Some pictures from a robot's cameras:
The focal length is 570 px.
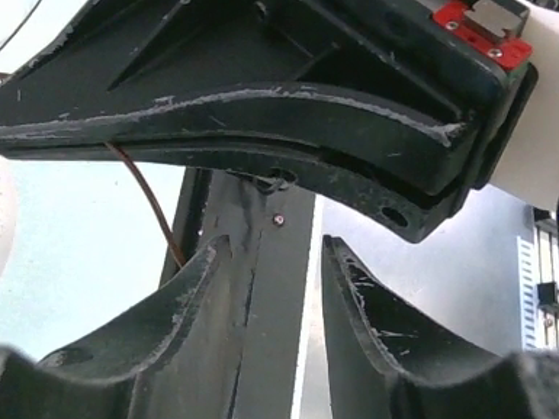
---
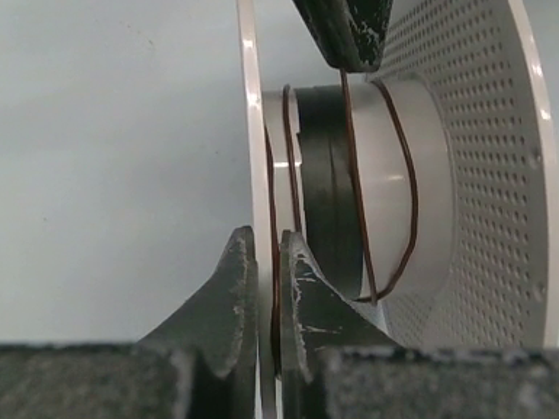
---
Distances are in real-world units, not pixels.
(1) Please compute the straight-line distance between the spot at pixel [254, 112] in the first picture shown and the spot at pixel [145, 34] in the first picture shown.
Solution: Around 0.044 meters.
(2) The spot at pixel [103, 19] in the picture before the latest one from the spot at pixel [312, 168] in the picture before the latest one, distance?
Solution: Around 0.071 meters.
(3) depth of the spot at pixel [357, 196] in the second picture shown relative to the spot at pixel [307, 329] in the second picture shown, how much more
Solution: Around 0.104 meters.
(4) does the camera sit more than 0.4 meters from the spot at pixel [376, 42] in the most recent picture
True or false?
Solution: False.
